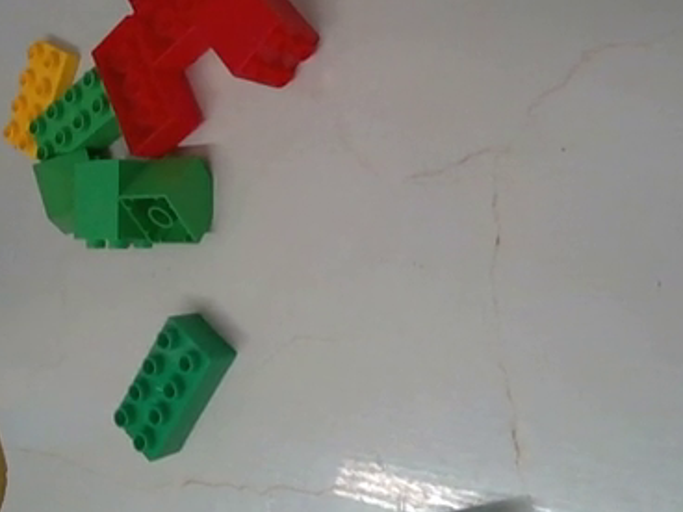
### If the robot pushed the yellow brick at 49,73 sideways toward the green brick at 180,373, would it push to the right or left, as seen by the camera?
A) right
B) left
A

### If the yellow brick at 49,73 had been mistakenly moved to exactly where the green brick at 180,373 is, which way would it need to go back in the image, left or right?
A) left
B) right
A

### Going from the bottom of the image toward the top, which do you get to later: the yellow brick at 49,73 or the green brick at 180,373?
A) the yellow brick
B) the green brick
A

